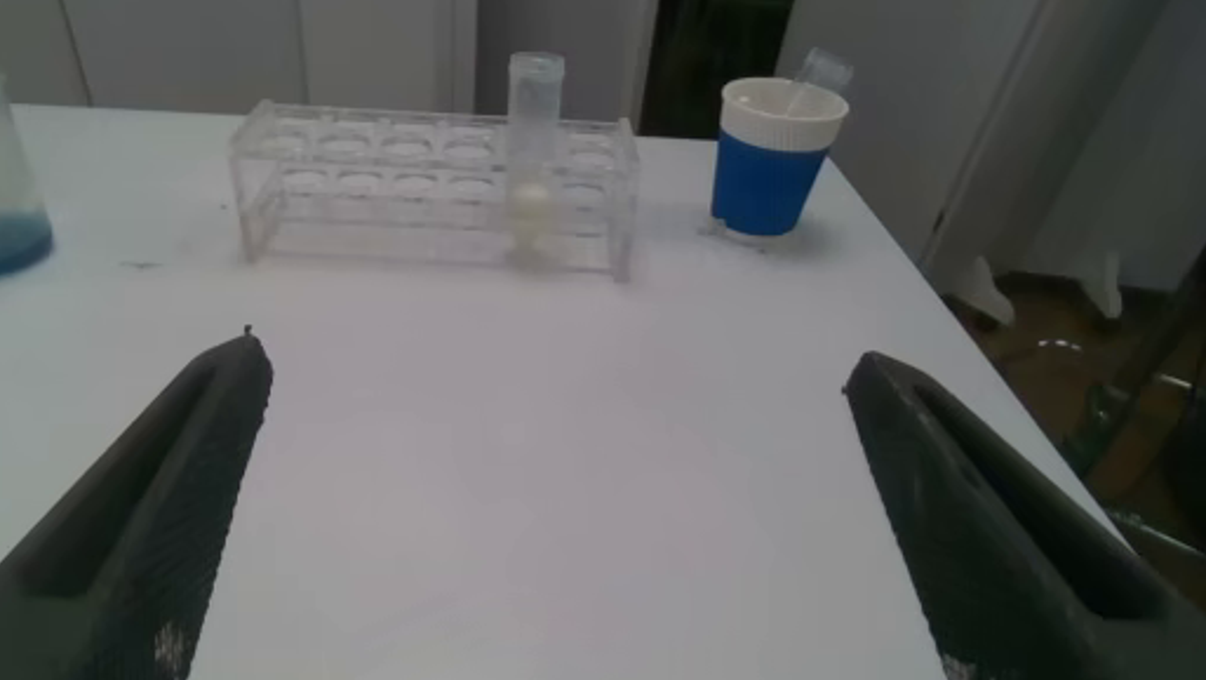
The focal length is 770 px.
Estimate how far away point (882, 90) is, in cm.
142.1
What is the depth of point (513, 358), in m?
0.406
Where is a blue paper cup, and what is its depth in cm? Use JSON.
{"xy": [779, 114], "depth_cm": 50.0}
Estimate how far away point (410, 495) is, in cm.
32.9
